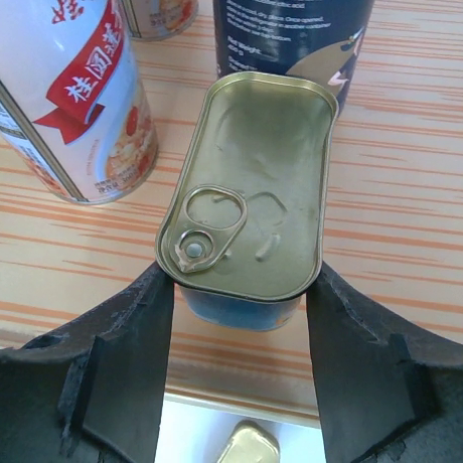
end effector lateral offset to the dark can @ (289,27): Right: 1.9 centimetres
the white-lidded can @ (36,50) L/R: Left
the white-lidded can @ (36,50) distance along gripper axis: 3.4 centimetres
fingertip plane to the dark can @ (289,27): 7.2 centimetres
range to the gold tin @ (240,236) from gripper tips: 2.0 centimetres
